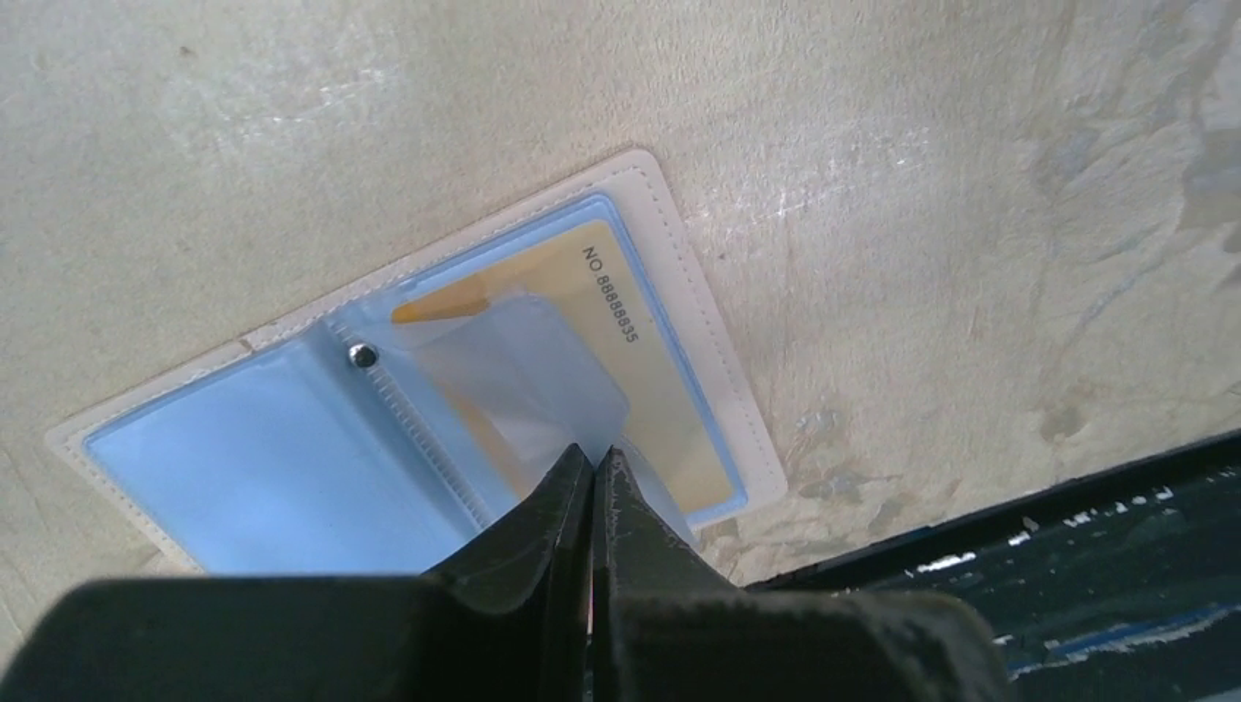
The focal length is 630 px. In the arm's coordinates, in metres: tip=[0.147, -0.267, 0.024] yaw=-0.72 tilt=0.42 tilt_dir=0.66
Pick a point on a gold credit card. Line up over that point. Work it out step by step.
Gold credit card: at (651, 388)
Where the gripper would land: (593, 422)
Gap right in the picture ≈ 0.015 m
Gap up in the picture ≈ 0.008 m
Picture right, in the arm's axes = (cos(yaw), sin(yaw)) = (cos(-0.72), sin(-0.72)) = (0.752, -0.659)
Picture up, in the arm's axes = (-sin(yaw), cos(yaw)) = (0.659, 0.752)
Move = gap right · picture right + gap up · picture up = 0.015 · (0.752, -0.659) + 0.008 · (0.659, 0.752) = (0.017, -0.004) m
Target = tip + move = (0.147, -0.267) + (0.017, -0.004) = (0.164, -0.271) m
Distance to move = √(0.017² + (-0.004)²) = 0.017 m
Already lined up (within 0.02 m)? 0.017 < 0.02, so yes
